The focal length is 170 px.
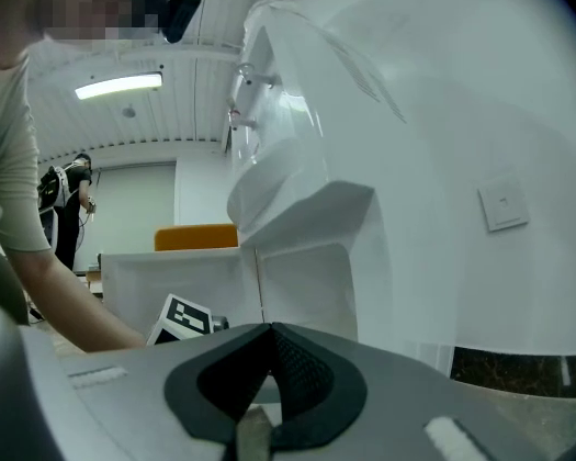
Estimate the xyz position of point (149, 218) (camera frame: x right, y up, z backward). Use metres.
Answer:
(-2.636, 0.260, -2.577)

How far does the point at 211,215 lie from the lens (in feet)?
9.172

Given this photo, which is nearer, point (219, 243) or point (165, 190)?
point (219, 243)

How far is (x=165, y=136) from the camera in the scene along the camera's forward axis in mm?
2539

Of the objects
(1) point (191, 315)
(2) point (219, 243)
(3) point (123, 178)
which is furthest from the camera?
(3) point (123, 178)

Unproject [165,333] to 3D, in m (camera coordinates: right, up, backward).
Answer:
(-0.124, -0.104, -0.124)

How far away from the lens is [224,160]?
3.156m

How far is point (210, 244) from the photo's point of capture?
0.638m

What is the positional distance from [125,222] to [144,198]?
609 mm

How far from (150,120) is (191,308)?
11.657 ft

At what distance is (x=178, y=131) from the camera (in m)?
2.528

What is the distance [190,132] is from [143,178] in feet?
4.479

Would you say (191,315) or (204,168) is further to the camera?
(204,168)

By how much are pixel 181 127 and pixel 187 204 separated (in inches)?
58.41

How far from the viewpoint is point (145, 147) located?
249.3 cm

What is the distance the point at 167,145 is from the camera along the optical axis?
2.698m

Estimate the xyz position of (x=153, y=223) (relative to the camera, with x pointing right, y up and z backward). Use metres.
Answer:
(-2.557, 0.171, -2.587)

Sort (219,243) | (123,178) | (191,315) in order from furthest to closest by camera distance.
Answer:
(123,178)
(219,243)
(191,315)

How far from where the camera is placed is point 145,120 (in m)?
1.991

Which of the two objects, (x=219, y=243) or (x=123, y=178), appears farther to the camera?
(x=123, y=178)

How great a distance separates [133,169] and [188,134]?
142.1 cm

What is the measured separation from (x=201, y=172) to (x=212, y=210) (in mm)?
833

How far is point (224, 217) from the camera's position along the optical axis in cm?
286.8
